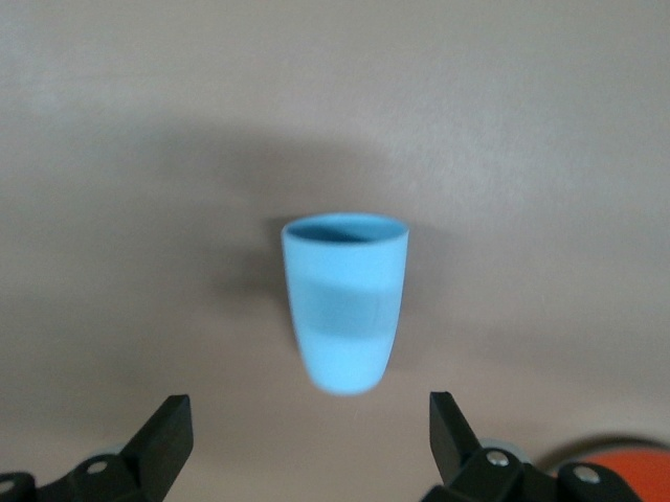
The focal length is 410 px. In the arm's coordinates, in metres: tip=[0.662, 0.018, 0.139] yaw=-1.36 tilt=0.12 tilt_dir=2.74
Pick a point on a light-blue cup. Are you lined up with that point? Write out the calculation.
Light-blue cup: pixel (345, 258)
Where the gripper would land: (327, 324)
Gap right in the image ~ 0.012 m
Gap up in the image ~ 0.040 m
Image right, in the arm's axes = (cos(yaw), sin(yaw)) = (cos(-1.36), sin(-1.36)) = (0.209, -0.978)
Image up, in the arm's axes = (-sin(yaw), cos(yaw)) = (0.978, 0.209)
Move = gap right * image right + gap up * image up = 0.012 * (0.209, -0.978) + 0.040 * (0.978, 0.209) = (0.042, -0.003) m
New position = tip + move = (0.662, 0.018) + (0.042, -0.003) = (0.704, 0.015) m
Distance to move = sqrt(0.042**2 + (-0.003)**2) = 0.042 m
Lined up (within 0.02 m)? 0.042 >= 0.02, so no
